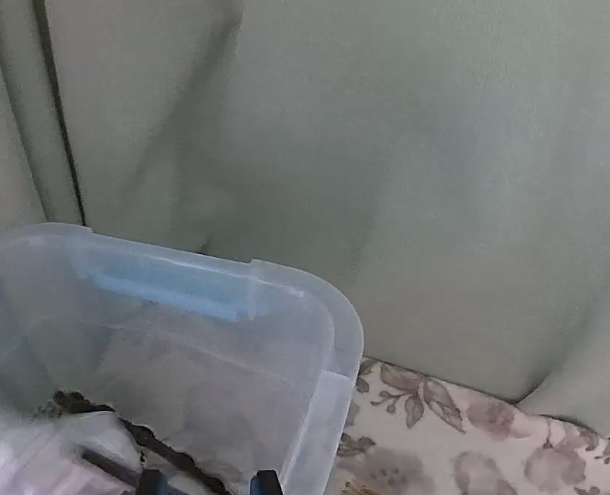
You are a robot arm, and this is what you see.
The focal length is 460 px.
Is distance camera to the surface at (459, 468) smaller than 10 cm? no
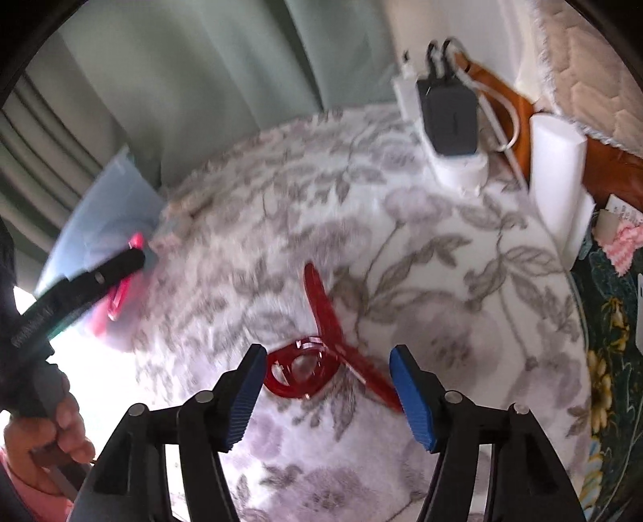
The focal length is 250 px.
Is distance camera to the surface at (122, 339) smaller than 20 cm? no
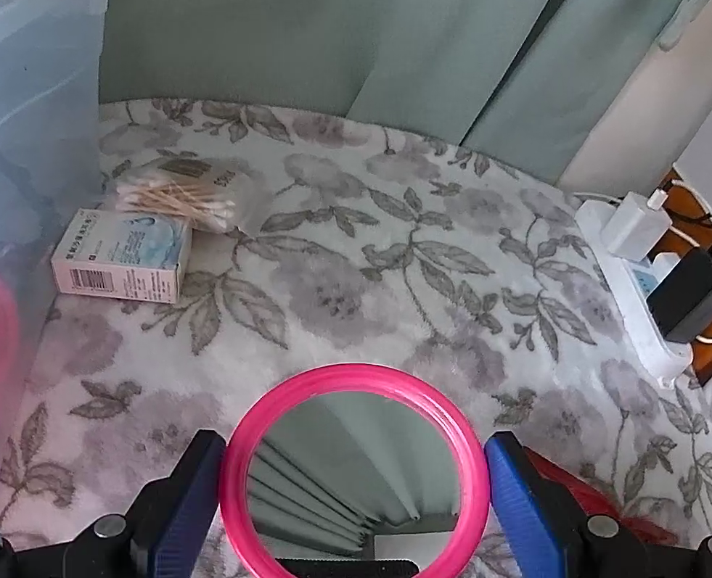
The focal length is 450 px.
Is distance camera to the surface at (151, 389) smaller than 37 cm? yes
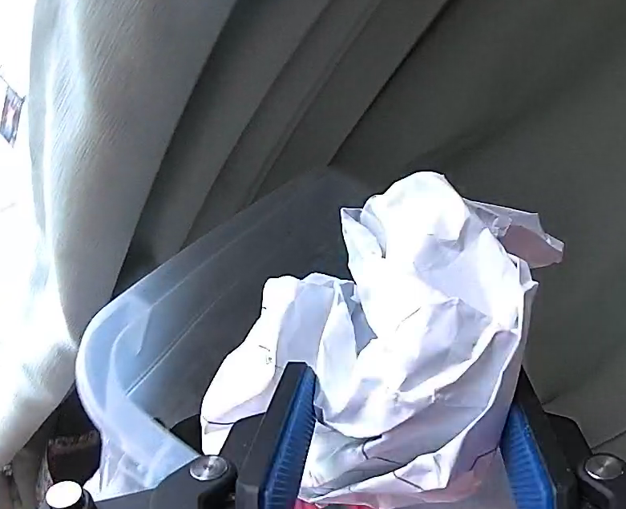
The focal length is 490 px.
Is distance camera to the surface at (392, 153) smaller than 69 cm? yes
